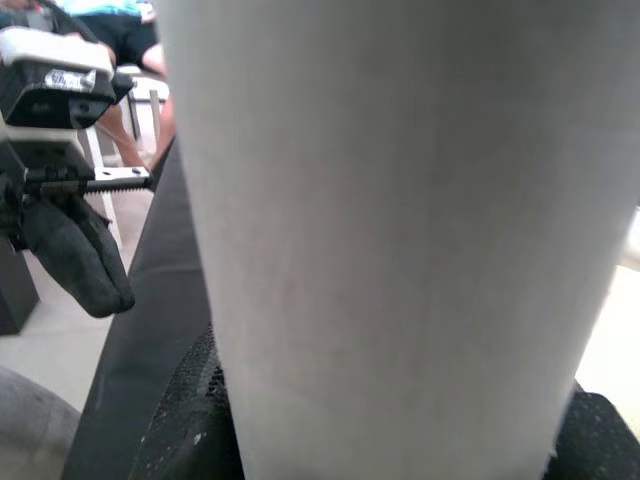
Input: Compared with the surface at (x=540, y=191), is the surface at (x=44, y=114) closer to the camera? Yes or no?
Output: No
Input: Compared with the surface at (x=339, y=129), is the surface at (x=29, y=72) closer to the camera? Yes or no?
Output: No
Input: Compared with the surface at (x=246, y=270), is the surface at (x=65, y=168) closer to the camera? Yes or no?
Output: No
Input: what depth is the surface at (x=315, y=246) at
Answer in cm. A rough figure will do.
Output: 5 centimetres
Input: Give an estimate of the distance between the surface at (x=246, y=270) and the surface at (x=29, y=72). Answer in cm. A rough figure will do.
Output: 20 centimetres
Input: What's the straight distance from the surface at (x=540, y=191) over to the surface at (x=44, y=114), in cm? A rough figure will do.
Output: 24 centimetres
